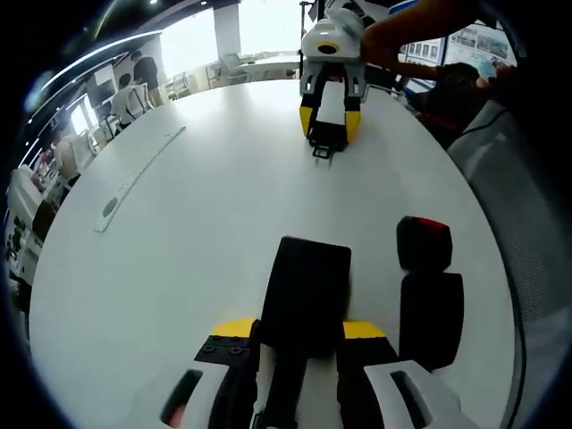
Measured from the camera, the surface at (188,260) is 15.9 cm away.
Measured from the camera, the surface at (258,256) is 16.1 cm away.
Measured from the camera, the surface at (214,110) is 39.7 cm away.
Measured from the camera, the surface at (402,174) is 22.2 cm away.
